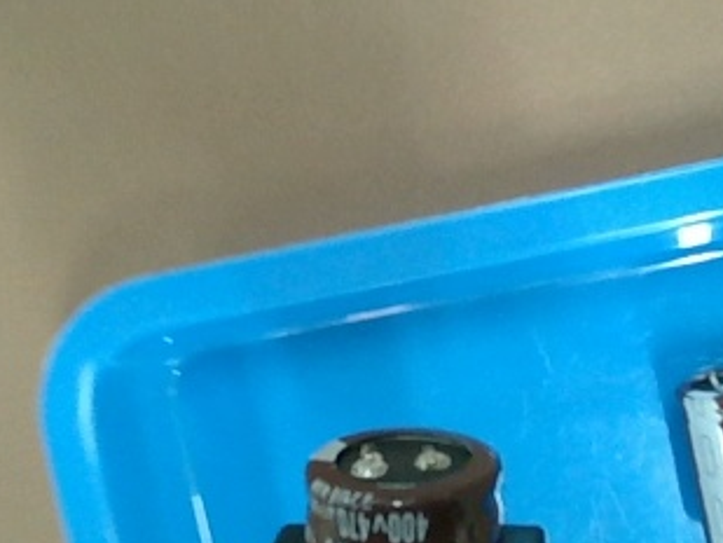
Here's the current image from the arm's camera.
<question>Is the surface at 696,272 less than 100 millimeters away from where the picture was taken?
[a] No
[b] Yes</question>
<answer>[a] No</answer>
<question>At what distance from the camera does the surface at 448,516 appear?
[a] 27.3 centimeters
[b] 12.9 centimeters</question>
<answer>[b] 12.9 centimeters</answer>
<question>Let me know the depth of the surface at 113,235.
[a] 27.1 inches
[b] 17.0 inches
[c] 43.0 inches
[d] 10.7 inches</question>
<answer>[d] 10.7 inches</answer>
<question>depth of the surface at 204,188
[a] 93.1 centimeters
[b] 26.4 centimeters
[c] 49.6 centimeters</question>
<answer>[b] 26.4 centimeters</answer>
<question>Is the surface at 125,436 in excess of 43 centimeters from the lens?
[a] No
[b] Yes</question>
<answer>[a] No</answer>
